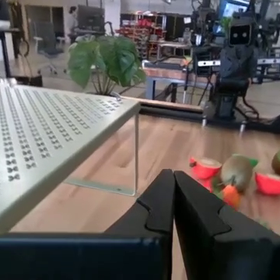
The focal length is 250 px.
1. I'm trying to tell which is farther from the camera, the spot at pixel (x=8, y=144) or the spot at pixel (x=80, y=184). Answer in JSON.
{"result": "spot at pixel (x=80, y=184)"}
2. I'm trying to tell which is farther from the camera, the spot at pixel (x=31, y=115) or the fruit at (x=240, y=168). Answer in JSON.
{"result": "fruit at (x=240, y=168)"}
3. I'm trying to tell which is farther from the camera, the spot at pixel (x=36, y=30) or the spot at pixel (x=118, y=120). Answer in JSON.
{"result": "spot at pixel (x=36, y=30)"}
